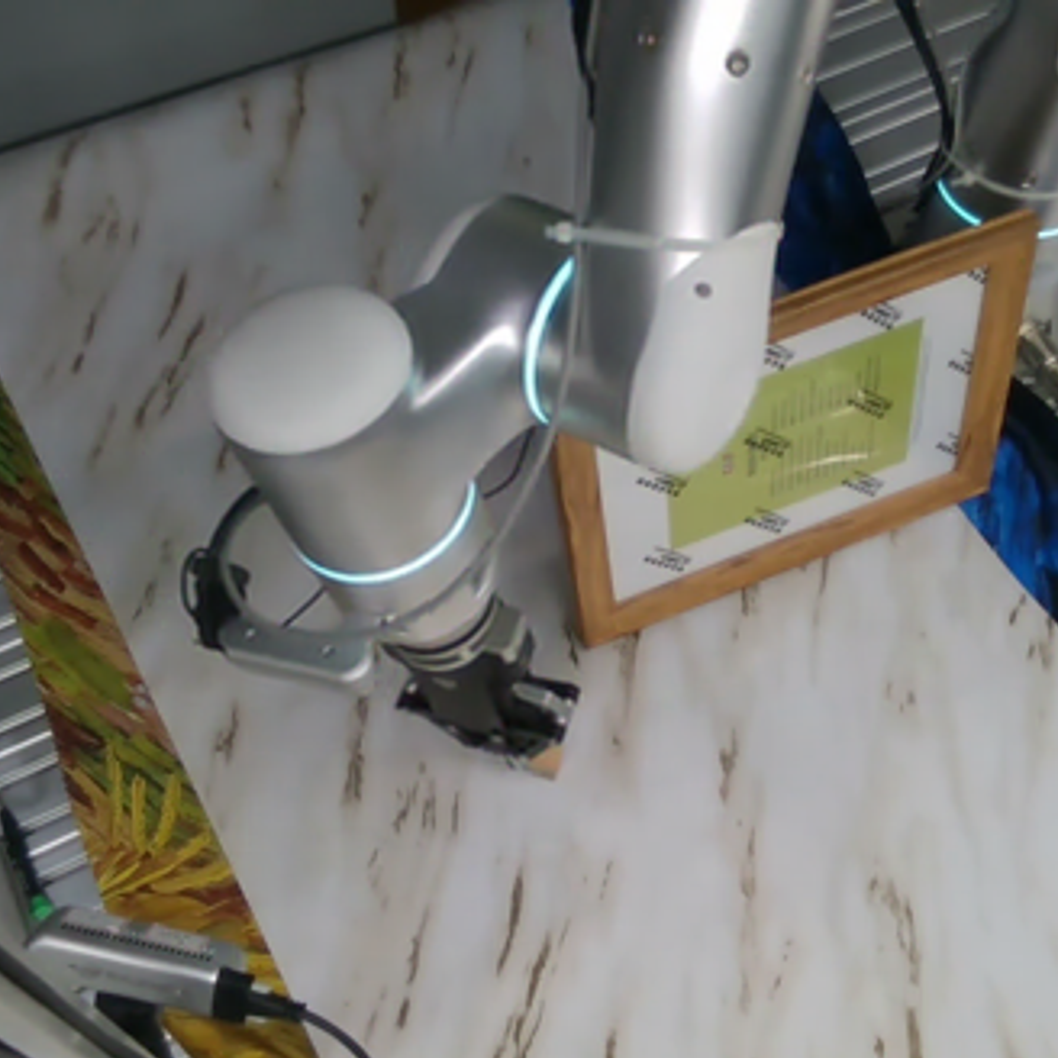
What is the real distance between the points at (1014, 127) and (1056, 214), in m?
0.089
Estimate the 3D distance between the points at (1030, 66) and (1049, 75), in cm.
1.4
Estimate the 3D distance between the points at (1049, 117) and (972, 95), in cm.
6.3
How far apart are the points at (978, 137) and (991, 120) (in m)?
0.019
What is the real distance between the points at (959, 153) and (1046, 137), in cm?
7.5
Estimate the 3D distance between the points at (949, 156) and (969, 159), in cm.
2.5
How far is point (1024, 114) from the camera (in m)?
0.985
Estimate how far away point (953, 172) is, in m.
1.070
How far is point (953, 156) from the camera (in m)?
1.062
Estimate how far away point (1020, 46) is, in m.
0.954
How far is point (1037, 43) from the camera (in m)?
0.939
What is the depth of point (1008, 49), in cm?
96.6
